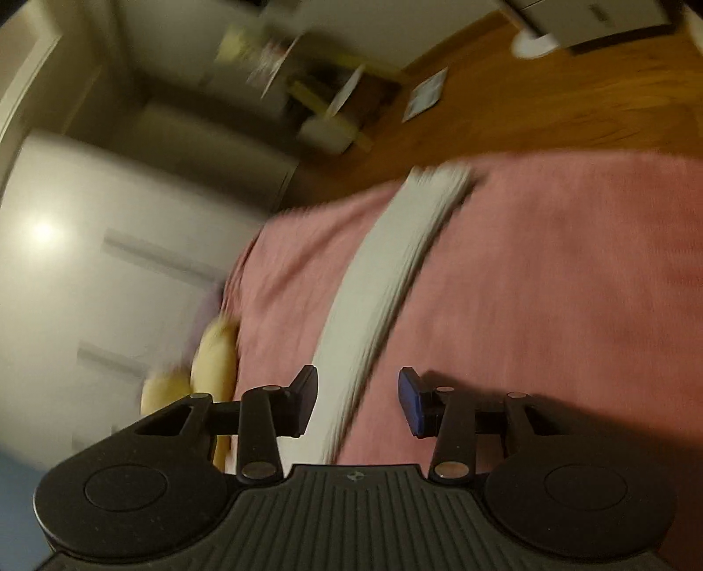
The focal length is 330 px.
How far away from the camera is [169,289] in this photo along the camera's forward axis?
1877 millimetres

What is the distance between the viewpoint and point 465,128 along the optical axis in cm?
102.5

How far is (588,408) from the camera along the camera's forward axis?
3.32 inches

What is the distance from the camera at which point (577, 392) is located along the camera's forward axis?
9.0 cm

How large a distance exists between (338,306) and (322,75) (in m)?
2.00

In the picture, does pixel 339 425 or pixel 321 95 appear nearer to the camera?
pixel 339 425

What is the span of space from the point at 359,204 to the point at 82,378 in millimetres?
2424

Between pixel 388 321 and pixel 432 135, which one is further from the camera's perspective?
pixel 432 135

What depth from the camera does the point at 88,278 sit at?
63.67 inches

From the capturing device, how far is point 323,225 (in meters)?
0.36

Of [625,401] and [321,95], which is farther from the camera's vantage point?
[321,95]

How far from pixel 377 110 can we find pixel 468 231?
195.3 cm

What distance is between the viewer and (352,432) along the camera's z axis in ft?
0.64

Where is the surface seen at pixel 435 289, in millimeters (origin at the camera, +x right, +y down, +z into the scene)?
(44, -4, 177)

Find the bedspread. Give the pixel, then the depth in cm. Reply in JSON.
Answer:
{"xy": [571, 286], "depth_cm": 10.7}

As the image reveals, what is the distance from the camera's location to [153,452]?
0.05m

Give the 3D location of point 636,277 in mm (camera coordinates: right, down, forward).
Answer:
(98, -7, 83)

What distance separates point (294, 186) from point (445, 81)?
2.28 metres
